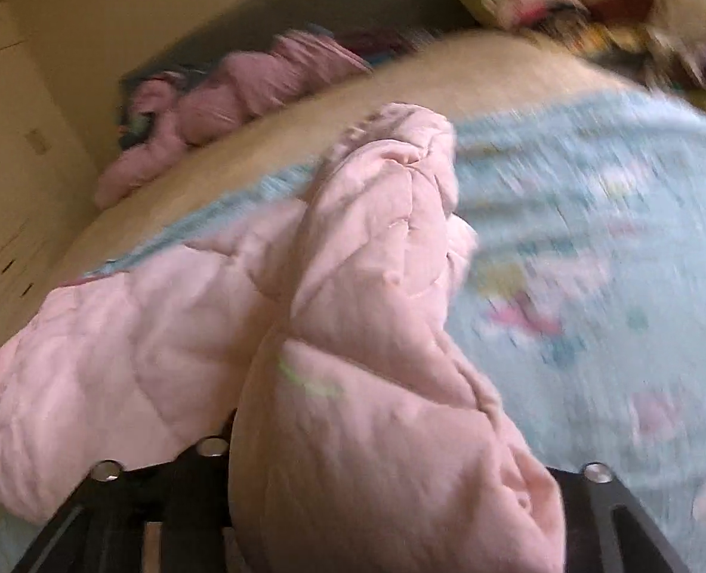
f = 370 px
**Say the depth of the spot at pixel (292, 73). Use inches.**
45.7 inches

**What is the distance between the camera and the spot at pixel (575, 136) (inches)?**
14.5 inches

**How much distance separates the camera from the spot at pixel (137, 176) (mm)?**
1353 millimetres

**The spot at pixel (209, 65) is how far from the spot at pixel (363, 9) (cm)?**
86.0 centimetres

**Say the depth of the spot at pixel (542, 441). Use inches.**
6.2 inches

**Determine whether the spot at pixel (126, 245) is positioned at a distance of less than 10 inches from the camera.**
No

